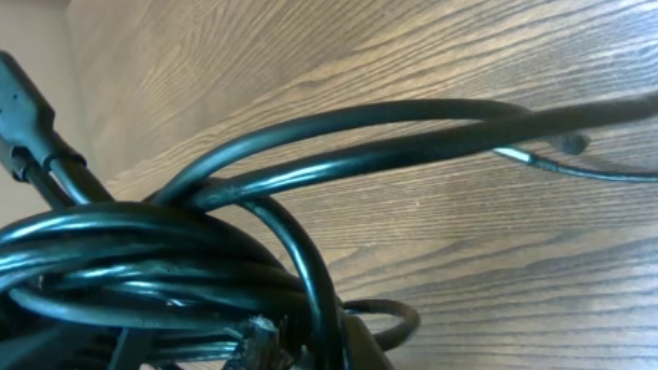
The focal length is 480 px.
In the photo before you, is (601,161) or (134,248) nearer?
(134,248)

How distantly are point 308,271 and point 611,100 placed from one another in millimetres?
236

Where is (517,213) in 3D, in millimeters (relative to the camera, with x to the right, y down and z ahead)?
(121, 18, 310)

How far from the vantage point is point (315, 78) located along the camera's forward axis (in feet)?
1.407

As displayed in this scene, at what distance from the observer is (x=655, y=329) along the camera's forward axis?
26.3 centimetres

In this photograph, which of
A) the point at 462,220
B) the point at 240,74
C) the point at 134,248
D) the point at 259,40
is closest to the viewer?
the point at 134,248

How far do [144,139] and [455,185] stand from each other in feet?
1.836

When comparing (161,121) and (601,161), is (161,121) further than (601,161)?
Yes

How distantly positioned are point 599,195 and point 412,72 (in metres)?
0.149

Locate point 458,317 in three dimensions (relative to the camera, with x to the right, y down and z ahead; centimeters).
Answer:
(9.5, 9.7, 35.6)

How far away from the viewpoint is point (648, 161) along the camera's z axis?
251 mm

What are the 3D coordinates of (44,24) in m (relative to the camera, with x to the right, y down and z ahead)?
(-0.574, -0.324, 0.931)

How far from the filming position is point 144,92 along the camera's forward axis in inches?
28.25

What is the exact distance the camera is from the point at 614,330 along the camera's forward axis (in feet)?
0.914

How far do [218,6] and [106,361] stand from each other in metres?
0.478

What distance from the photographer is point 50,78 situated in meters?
0.929

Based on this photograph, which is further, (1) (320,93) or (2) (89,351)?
(1) (320,93)

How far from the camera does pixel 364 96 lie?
38.9 centimetres

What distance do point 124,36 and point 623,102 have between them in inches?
28.32

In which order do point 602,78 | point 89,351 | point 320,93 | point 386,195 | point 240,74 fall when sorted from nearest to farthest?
1. point 89,351
2. point 602,78
3. point 386,195
4. point 320,93
5. point 240,74

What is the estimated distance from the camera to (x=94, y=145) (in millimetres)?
943

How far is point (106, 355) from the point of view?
0.417 ft

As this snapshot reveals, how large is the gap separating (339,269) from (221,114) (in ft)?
0.786
